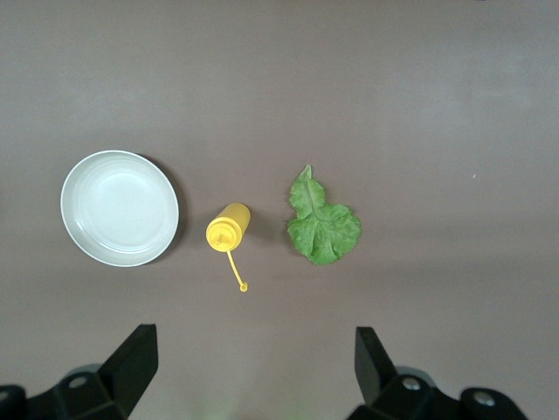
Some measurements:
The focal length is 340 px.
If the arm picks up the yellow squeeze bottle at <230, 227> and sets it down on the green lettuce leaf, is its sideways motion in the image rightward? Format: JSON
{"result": "yes"}
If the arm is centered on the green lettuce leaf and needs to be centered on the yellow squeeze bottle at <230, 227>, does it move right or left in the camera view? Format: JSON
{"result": "left"}
